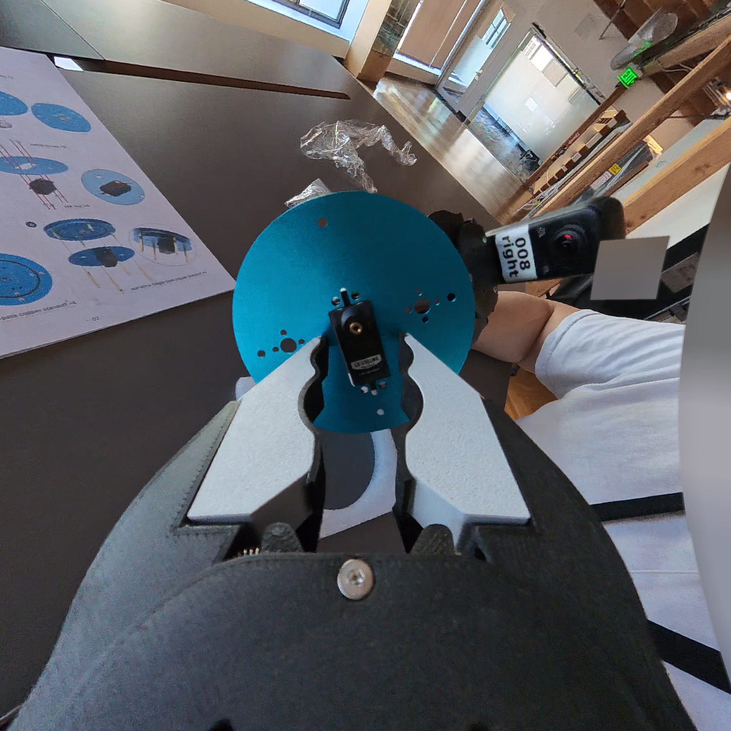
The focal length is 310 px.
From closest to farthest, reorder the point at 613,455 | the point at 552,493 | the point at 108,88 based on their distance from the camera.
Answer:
the point at 552,493, the point at 613,455, the point at 108,88

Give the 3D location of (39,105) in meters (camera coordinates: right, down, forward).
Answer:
(-0.270, -0.216, 0.255)

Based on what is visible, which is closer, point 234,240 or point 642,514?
point 642,514

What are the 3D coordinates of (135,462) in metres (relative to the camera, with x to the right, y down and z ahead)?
(-0.129, 0.054, 0.172)

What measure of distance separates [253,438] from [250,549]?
26 millimetres

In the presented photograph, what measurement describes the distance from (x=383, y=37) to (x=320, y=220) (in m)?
7.016

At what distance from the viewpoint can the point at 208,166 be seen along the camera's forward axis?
1.078 feet

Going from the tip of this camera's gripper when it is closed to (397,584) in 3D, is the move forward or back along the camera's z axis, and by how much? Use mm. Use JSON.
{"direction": "back", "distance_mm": 103}

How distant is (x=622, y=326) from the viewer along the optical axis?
34.6 cm

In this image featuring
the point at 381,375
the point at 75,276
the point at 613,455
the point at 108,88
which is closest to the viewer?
the point at 381,375

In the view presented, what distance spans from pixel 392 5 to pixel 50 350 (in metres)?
6.909

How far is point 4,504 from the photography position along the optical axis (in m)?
0.139

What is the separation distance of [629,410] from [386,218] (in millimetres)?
311

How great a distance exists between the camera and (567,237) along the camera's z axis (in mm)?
198

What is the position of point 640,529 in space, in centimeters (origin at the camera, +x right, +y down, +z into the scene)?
(21.4, 12.7, 23.9)

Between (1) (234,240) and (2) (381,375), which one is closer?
(2) (381,375)

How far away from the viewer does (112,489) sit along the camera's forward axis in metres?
0.162

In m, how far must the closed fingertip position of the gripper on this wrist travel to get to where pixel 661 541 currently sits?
0.272

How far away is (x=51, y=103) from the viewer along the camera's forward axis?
0.262 metres

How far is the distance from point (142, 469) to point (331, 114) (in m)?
0.687

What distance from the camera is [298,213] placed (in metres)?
0.133

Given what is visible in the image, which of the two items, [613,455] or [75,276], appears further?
[613,455]

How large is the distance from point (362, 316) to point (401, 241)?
3.8cm

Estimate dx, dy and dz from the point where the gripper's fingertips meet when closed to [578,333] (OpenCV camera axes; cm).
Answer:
(25.8, -2.4, 21.8)

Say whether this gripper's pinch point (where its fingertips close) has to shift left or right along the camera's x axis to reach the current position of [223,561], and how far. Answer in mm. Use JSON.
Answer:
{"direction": "left", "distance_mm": 25}

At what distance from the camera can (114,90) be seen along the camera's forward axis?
1.020ft

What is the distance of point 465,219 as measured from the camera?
705mm
